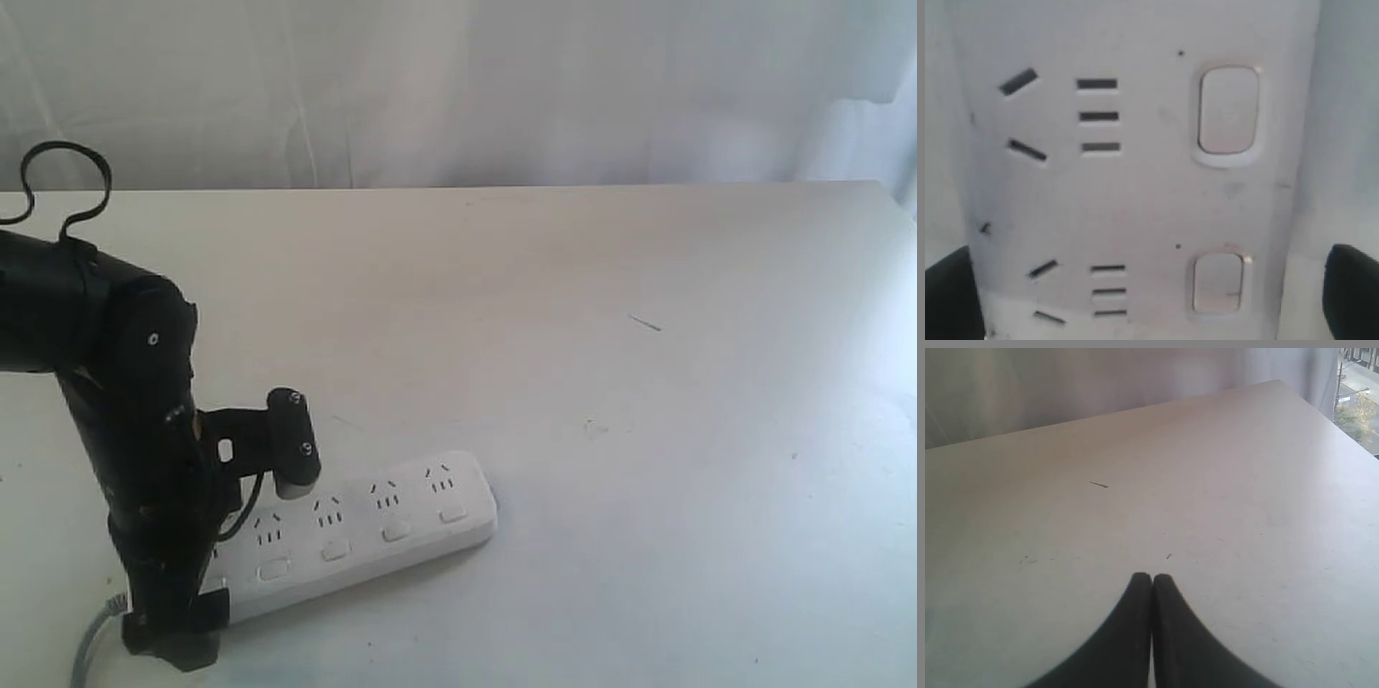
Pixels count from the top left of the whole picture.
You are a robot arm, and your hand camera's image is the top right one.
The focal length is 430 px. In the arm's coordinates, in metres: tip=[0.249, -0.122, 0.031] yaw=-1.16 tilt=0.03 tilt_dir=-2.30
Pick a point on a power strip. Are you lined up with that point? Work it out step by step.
Power strip: pixel (1136, 189)
Spot straight below the gripper: (1159, 275)
Gap right in the picture: about -0.005 m
Gap up in the picture: about 0.036 m
Picture right, in the arm's axes = (cos(yaw), sin(yaw)) = (cos(-1.16), sin(-1.16)) = (0.399, -0.917)
Picture up, in the arm's axes = (-sin(yaw), cos(yaw)) = (0.917, 0.399)
Move = gap right * picture right + gap up * picture up = -0.005 * (0.399, -0.917) + 0.036 * (0.917, 0.399) = (0.031, 0.019) m
New position = tip + move = (0.249, -0.122) + (0.031, 0.019) = (0.280, -0.103) m
Length of the move = sqrt(0.031^2 + 0.019^2) = 0.036 m
Lined up (within 0.02 m)? 0.036 >= 0.02, so no
